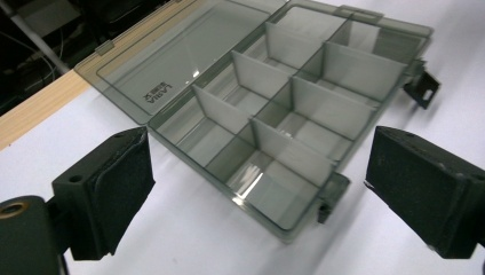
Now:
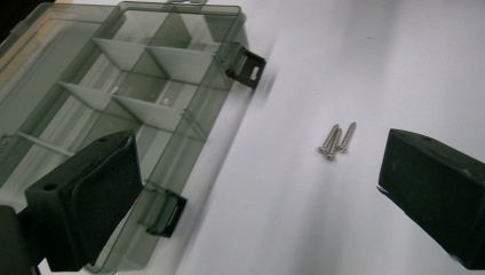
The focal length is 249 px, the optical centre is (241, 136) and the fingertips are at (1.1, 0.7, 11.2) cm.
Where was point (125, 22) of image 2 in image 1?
[286, 16]
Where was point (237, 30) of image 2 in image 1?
[423, 50]
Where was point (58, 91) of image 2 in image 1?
[228, 58]
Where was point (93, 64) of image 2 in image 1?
[252, 44]
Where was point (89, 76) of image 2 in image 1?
[247, 53]
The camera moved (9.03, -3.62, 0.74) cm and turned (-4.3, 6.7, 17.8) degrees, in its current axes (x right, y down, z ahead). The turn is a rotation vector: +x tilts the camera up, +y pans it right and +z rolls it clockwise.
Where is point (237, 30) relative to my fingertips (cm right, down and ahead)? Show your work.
Match in image 1: (423, 50)
Lens distortion: small
With the camera's turn undone = (423, 50) rotated by (4.3, -6.7, -17.8) degrees = (352, -11)
Disparity in x = 352 - 237 = 115 px
Pixels from centre = 352 - 241 = 111 px
Depth = (focal length * move right - pixels from centre * move ahead) / disparity = (249 * 9.03 - 111 * 0.74) / 115 = (2248.47 - 82.14) / 115 = 2166.33 / 115 = 18.8 cm
Right of the camera = (x - centre x) * depth / focal length = (237 - 241) * 18.8 / 249 = -0.3 cm
Down from the camera = (y - centre y) * depth / focal length = (30 - 136) * 18.8 / 249 = -8.0 cm
Offset = (right, down, depth) - fingertips = (-0.3, -8.0, 18.8) - (1.1, 0.7, 11.2) = (-1.4, -8.7, 7.6) cm
Between the fingers? no
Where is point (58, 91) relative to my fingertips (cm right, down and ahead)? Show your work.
Match in image 1: (228, 58)
Lens distortion: small
With the camera's turn undone = (228, 58) rotated by (4.3, -6.7, -17.8) degrees = (171, 48)
Disparity in x = 171 - 58 = 113 px
Pixels from centre = 171 - 241 = -70 px
Depth = (focal length * move right - pixels from centre * move ahead) / disparity = (249 * 9.03 - (-70) * 0.74) / 113 = (2248.47 - (-51.8)) / 113 = 2300.27 / 113 = 20.4 cm
Right of the camera ~ -15.2 cm
Down from the camera ~ -3.8 cm
Offset = (right, down, depth) - fingertips = (-15.2, -3.8, 20.4) - (1.1, 0.7, 11.2) = (-16.3, -4.5, 9.2) cm
Between the fingers? no
